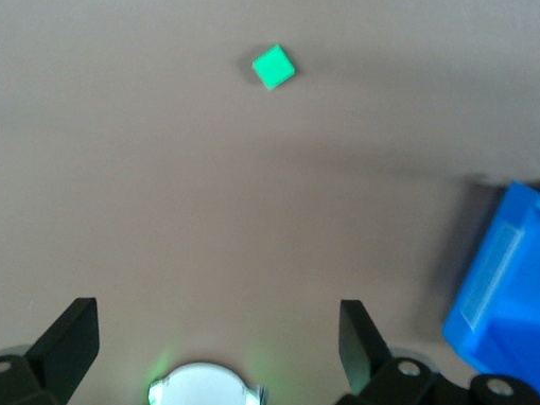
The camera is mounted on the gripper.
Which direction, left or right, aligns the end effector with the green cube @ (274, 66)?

right

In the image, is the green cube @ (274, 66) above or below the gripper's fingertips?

above

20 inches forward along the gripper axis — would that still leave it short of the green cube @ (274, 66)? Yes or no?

no

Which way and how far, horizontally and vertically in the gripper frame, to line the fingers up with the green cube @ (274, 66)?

right by 1.7 inches / up by 6.0 inches

